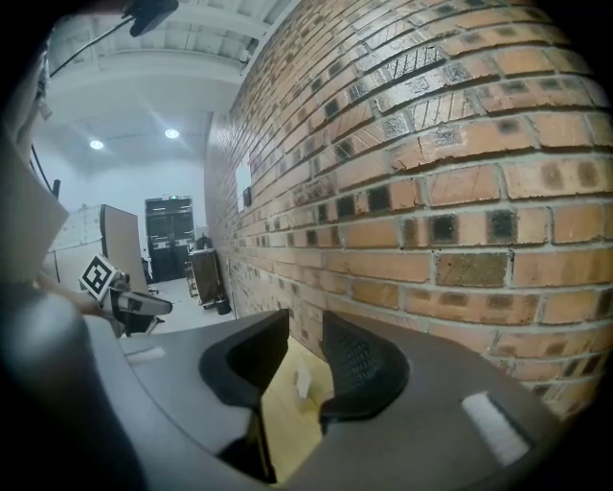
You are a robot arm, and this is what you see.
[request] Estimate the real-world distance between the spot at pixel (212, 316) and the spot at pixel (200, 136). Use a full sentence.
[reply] distance from the spot at pixel (212, 316) to the spot at pixel (200, 136) is roughly 6.15m
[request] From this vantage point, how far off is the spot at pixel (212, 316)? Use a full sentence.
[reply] The range from the camera to the spot at pixel (212, 316) is 2.03m.
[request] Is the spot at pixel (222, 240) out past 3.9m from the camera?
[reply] No.
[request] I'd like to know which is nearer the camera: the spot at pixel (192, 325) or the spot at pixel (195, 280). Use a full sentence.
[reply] Comparing the spot at pixel (192, 325) and the spot at pixel (195, 280), the smaller distance from the camera belongs to the spot at pixel (192, 325).
